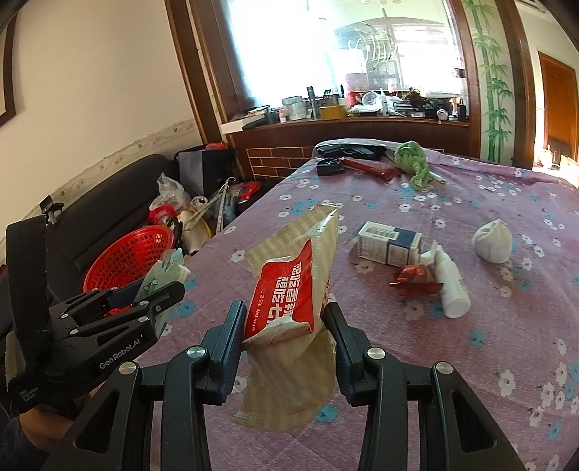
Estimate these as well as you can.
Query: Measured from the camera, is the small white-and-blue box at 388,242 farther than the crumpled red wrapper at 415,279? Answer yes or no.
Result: Yes.
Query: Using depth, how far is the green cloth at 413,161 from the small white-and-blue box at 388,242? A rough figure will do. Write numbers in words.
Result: Three hundred seven millimetres.
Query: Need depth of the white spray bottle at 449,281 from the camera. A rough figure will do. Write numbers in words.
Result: One hundred ninety-five millimetres.
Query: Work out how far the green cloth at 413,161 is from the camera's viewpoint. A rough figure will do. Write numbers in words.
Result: Four hundred fifty-five millimetres.
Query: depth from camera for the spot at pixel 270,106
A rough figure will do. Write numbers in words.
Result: One thousand one hundred twenty millimetres.
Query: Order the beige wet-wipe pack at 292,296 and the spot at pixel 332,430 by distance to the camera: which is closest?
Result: The beige wet-wipe pack at 292,296.
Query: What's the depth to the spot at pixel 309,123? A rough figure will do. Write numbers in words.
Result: Nine hundred seven millimetres.
